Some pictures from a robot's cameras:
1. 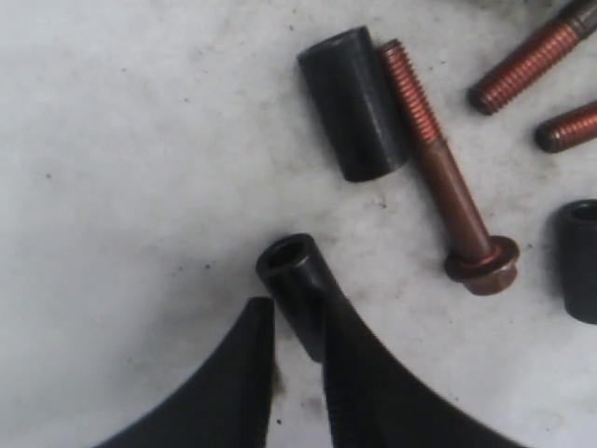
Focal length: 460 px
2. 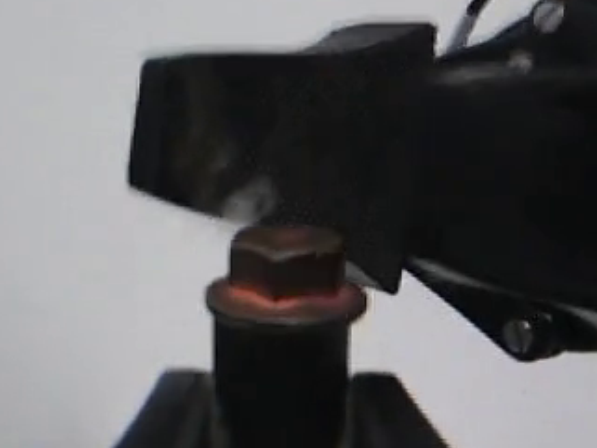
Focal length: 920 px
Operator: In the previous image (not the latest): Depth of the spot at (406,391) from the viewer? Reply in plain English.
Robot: Depth: 75 millimetres.
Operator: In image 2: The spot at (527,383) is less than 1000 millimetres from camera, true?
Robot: Yes.
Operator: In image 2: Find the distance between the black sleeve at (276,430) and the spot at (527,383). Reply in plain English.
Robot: About 573 millimetres, straight-line.
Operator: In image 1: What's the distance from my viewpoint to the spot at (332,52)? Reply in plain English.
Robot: The depth is 102 millimetres.
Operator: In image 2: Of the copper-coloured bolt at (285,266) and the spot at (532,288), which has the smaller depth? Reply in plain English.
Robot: Closer: the copper-coloured bolt at (285,266)
